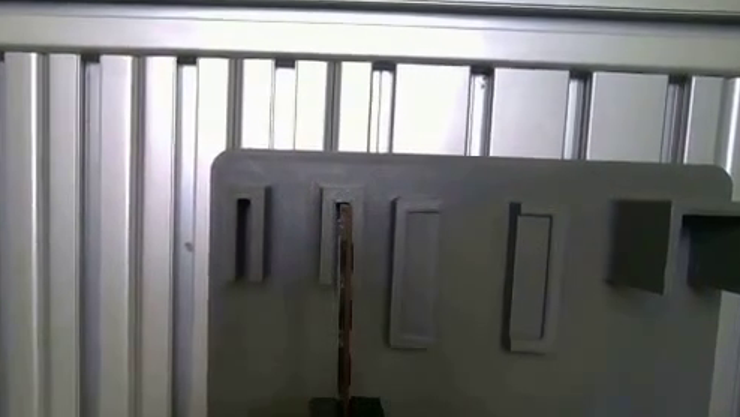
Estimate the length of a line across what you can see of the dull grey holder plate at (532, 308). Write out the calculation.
Actual size ≈ 20.5 cm
Edge pixels: (210, 307), (717, 327)
Apparent size = √((717 - 210)² + (327 - 307)²) = 507 px
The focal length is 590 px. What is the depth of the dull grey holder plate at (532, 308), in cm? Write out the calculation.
Distance from the camera = focal length · actual size / apparent size = 590 · 20.5 / 507 = 23.9 cm
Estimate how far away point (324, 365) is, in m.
0.24
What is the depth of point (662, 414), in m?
0.24
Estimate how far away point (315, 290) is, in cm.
23.6
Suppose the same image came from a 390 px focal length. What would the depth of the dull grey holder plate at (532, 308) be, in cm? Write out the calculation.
Distance from the camera = focal length · actual size / apparent size = 390 · 20.5 / 507 = 15.8 cm
